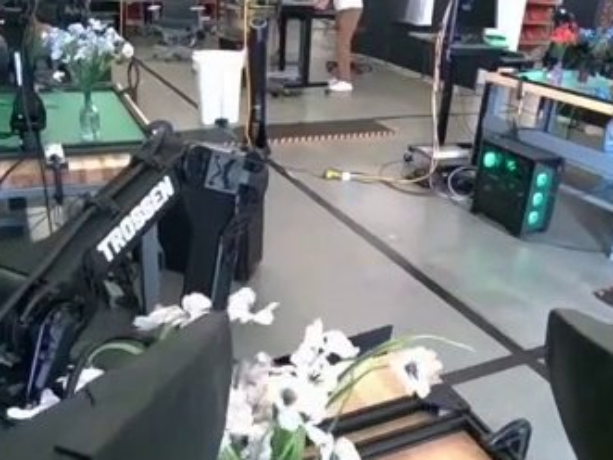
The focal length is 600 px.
How far from the camera would you say pixel [337, 8] is? Answer in mm.
Answer: From the viewpoint of this photo, pixel [337, 8] is 5135 mm away.
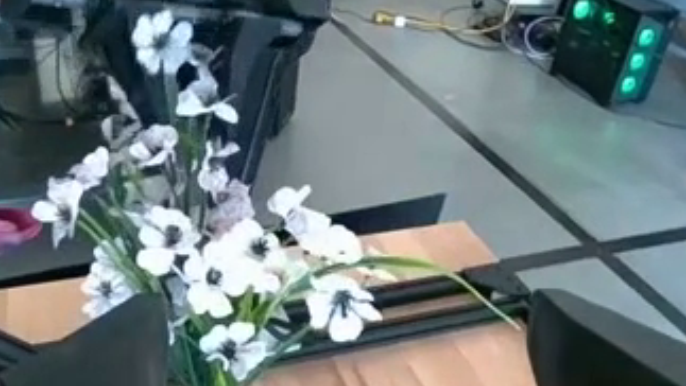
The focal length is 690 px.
How far from the camera would you say pixel [655, 278] is? Answer in mm.
Answer: From the viewpoint of this photo, pixel [655, 278] is 2340 mm away.
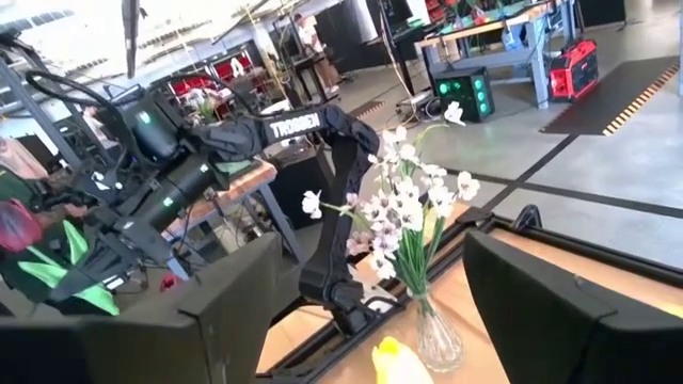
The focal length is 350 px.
How far from the camera would you say pixel [531, 38] is? Answer in mm.
Answer: From the viewpoint of this photo, pixel [531, 38] is 2881 mm away.
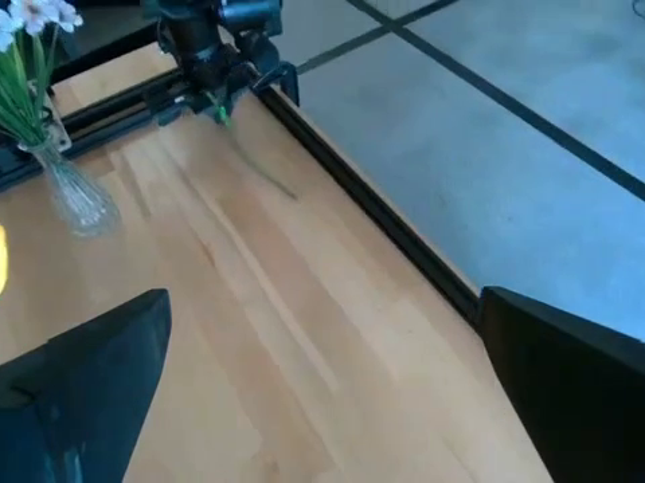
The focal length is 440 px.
How far from the camera would you say pixel [538, 146] is? Answer in mm.
Answer: From the viewpoint of this photo, pixel [538, 146] is 1728 mm away.
